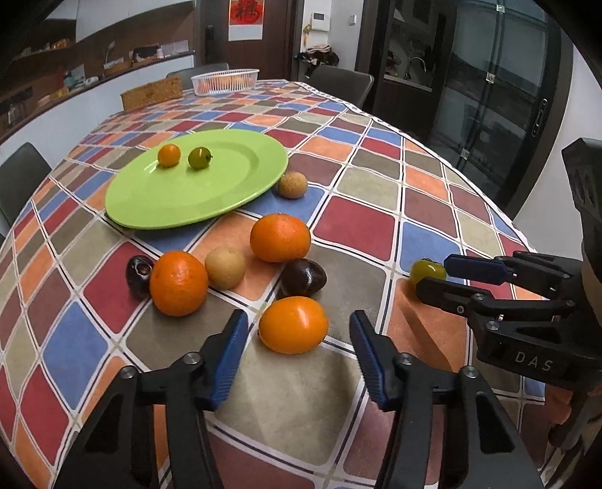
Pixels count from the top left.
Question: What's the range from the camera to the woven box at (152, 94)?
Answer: roughly 591 millimetres

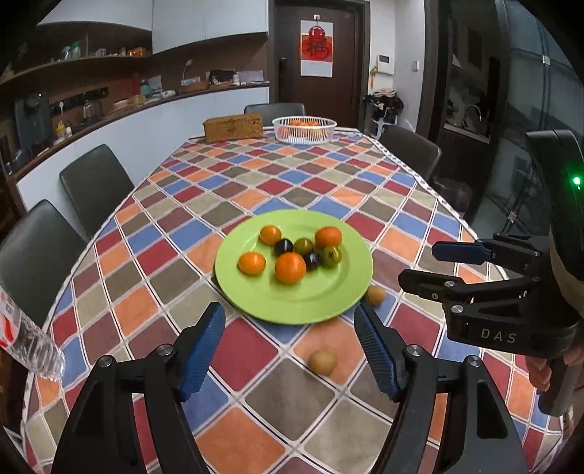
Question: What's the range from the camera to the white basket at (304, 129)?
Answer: roughly 771 millimetres

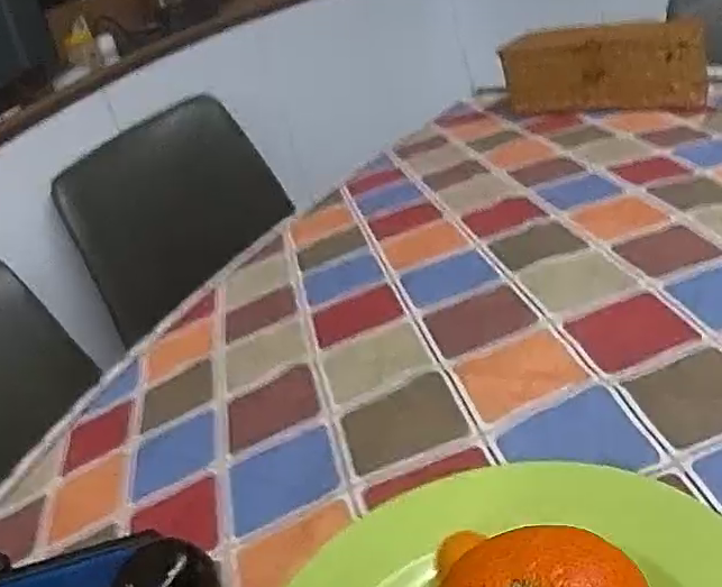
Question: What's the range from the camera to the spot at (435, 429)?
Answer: roughly 379 millimetres

